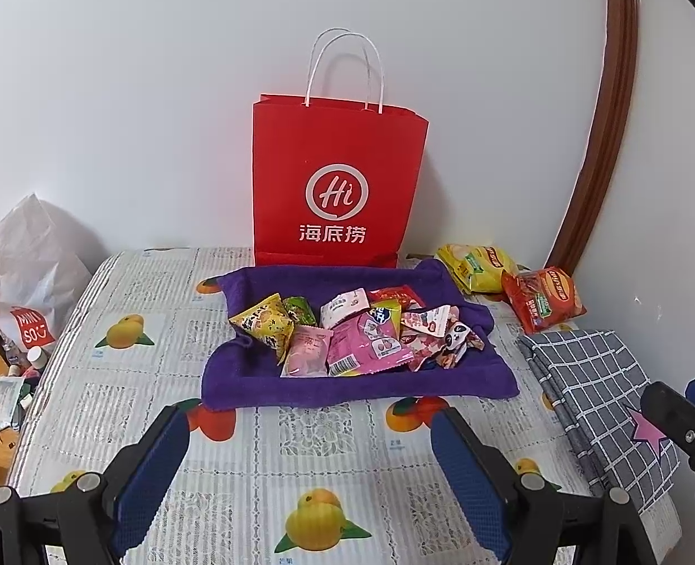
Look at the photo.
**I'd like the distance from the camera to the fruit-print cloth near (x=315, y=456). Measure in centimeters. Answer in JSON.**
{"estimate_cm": 30.9}

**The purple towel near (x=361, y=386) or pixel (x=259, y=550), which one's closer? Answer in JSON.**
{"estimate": "pixel (x=259, y=550)"}

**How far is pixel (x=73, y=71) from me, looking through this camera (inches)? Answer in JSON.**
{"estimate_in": 13.5}

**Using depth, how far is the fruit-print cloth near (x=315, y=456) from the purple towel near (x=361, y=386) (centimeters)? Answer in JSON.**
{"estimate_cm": 9.0}

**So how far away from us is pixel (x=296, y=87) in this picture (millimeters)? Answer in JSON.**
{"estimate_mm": 466}

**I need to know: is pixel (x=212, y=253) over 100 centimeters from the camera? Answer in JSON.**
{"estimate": false}

